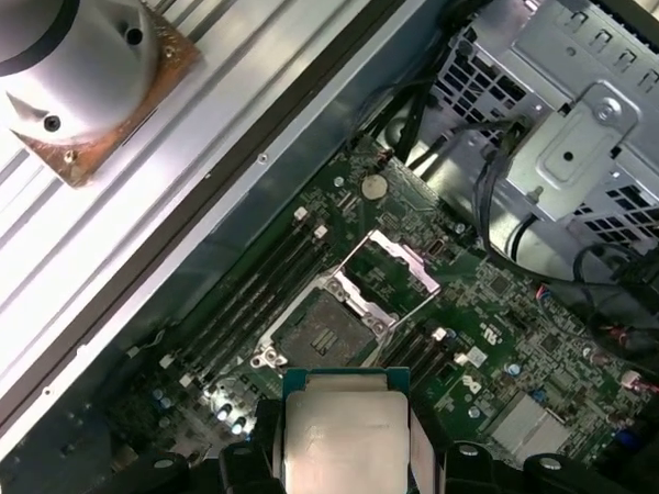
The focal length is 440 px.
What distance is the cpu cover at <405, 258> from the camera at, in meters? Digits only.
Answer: 0.291
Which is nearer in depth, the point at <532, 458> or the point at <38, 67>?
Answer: point at <532, 458>
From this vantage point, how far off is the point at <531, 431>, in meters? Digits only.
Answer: 0.322
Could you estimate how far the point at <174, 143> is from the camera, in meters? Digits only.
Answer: 0.367
